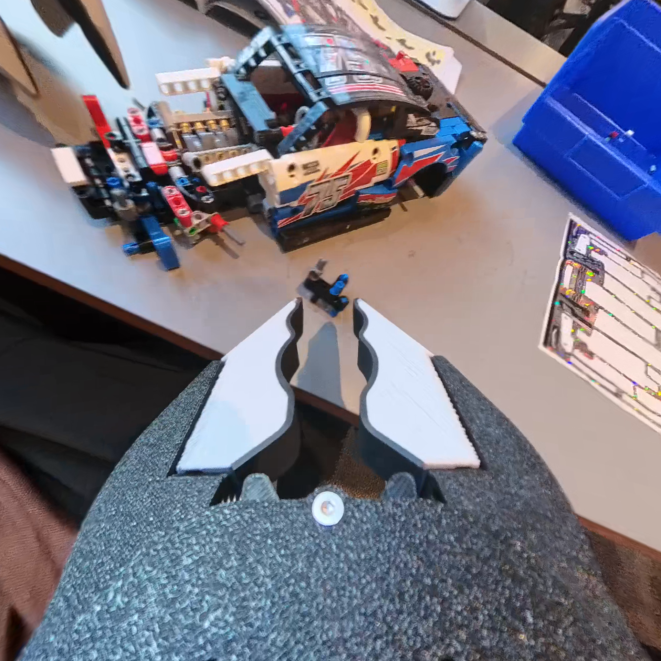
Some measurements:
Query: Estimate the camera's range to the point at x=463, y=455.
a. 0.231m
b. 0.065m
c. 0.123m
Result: b.
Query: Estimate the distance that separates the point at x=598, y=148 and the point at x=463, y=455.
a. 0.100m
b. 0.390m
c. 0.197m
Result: b.
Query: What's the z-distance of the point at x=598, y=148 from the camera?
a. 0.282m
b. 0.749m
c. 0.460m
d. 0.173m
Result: a.
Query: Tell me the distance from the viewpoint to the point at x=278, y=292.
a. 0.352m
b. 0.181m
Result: b.
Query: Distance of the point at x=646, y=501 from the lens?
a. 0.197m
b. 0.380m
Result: a.
